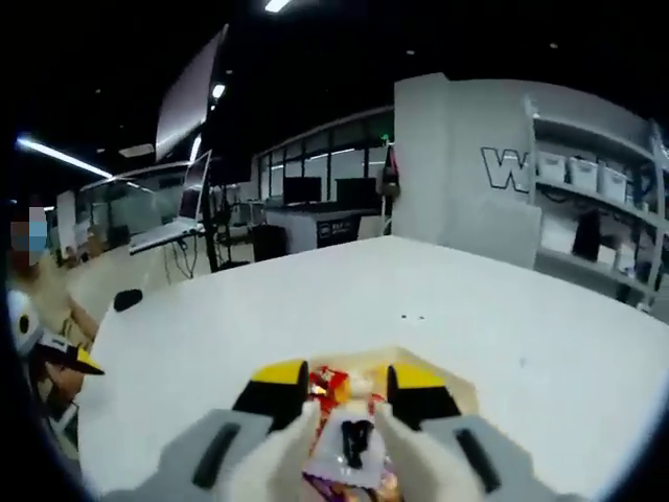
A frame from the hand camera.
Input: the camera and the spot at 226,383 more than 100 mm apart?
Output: Yes
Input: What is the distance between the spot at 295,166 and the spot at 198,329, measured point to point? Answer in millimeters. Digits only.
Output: 4845
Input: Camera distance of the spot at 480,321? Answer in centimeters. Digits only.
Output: 35.1
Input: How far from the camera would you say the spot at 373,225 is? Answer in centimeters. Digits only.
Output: 250.5
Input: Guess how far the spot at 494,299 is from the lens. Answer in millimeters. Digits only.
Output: 431
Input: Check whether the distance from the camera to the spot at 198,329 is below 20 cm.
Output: No
